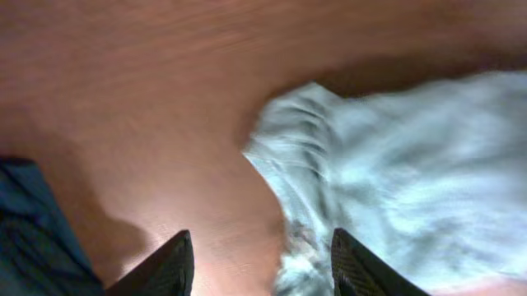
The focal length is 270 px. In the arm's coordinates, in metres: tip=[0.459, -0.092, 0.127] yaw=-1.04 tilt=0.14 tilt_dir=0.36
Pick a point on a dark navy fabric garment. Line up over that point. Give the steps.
Dark navy fabric garment: pixel (44, 263)
Where the gripper would land: (259, 142)
Error right in the image ≈ -0.167 m
Error up in the image ≈ -0.089 m
Image right, in the arm's axes = (cos(yaw), sin(yaw)) = (cos(-1.04), sin(-1.04)) = (0.506, -0.862)
Image up, in the arm's axes = (-sin(yaw), cos(yaw)) = (0.862, 0.506)
Move = error right × image right + error up × image up = -0.167 × (0.506, -0.862) + (-0.089) × (0.862, 0.506) = (-0.161, 0.099) m
Goal = tip + move = (0.459, -0.092) + (-0.161, 0.099) = (0.298, 0.007) m
Length of the move = √((-0.161)² + 0.099²) = 0.189 m
Lined up to begin with (within 0.02 m)? 0.189 ≥ 0.02, so no
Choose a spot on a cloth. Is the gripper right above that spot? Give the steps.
Cloth: pixel (396, 167)
Where the gripper would land: (259, 142)
Error right in the image ≈ 0.113 m
Error up in the image ≈ -0.020 m
Image right, in the arm's axes = (cos(yaw), sin(yaw)) = (cos(-1.04), sin(-1.04)) = (0.506, -0.862)
Image up, in the arm's axes = (-sin(yaw), cos(yaw)) = (0.862, 0.506)
Move = error right × image right + error up × image up = 0.113 × (0.506, -0.862) + (-0.020) × (0.862, 0.506) = (0.040, -0.108) m
Goal = tip + move = (0.459, -0.092) + (0.040, -0.108) = (0.499, -0.200) m
Length of the move = √(0.040² + (-0.108)²) = 0.115 m
Lined up (within 0.02 m)? 0.115 ≥ 0.02, so no
